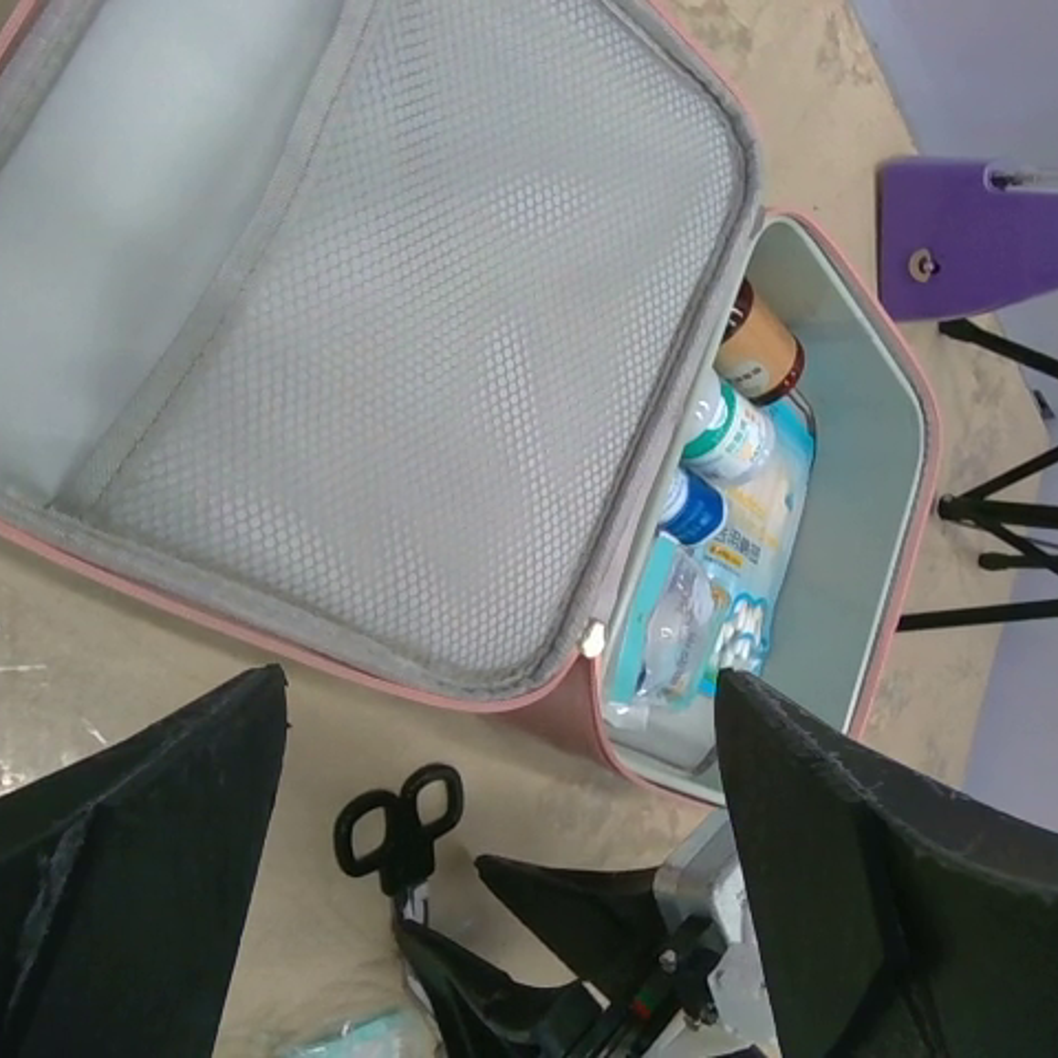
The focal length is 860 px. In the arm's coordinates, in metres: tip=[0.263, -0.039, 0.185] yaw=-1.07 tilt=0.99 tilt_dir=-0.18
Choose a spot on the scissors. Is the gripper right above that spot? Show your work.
Scissors: pixel (402, 858)
Going straight down, the gripper lands at: (191, 579)
Error right in the image: about 0.101 m
Error up in the image: about -0.137 m
Image right, in the arm's axes = (cos(yaw), sin(yaw)) = (cos(-1.07), sin(-1.07)) = (0.480, -0.877)
Image up, in the arm's axes = (-sin(yaw), cos(yaw)) = (0.877, 0.480)
Move = error right * image right + error up * image up = 0.101 * (0.480, -0.877) + (-0.137) * (0.877, 0.480) = (-0.072, -0.154) m
Target = tip + move = (0.263, -0.039) + (-0.072, -0.154) = (0.191, -0.193) m
Distance to move = sqrt((-0.072)^2 + (-0.154)^2) = 0.170 m
Lined up (within 0.02 m)? 0.170 >= 0.02, so no
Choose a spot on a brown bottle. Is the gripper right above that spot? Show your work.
Brown bottle: pixel (759, 358)
Going straight down, the gripper lands at: (191, 579)
Error right in the image: about 0.281 m
Error up in the image: about 0.076 m
Image right, in the arm's axes = (cos(yaw), sin(yaw)) = (cos(-1.07), sin(-1.07)) = (0.480, -0.877)
Image up, in the arm's axes = (-sin(yaw), cos(yaw)) = (0.877, 0.480)
Move = error right * image right + error up * image up = 0.281 * (0.480, -0.877) + 0.076 * (0.877, 0.480) = (0.202, -0.210) m
Target = tip + move = (0.263, -0.039) + (0.202, -0.210) = (0.465, -0.249) m
Distance to move = sqrt(0.202^2 + (-0.210)^2) = 0.291 m
Lined up (within 0.02 m)? 0.291 >= 0.02, so no
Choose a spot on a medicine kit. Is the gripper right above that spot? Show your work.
Medicine kit: pixel (303, 318)
Going straight down, the gripper lands at: (191, 579)
Error right in the image: about 0.035 m
Error up in the image: about 0.073 m
Image right, in the arm's axes = (cos(yaw), sin(yaw)) = (cos(-1.07), sin(-1.07)) = (0.480, -0.877)
Image up, in the arm's axes = (-sin(yaw), cos(yaw)) = (0.877, 0.480)
Move = error right * image right + error up * image up = 0.035 * (0.480, -0.877) + 0.073 * (0.877, 0.480) = (0.081, 0.004) m
Target = tip + move = (0.263, -0.039) + (0.081, 0.004) = (0.344, -0.035) m
Distance to move = sqrt(0.081^2 + 0.004^2) = 0.081 m
Lined up (within 0.02 m)? 0.081 >= 0.02, so no
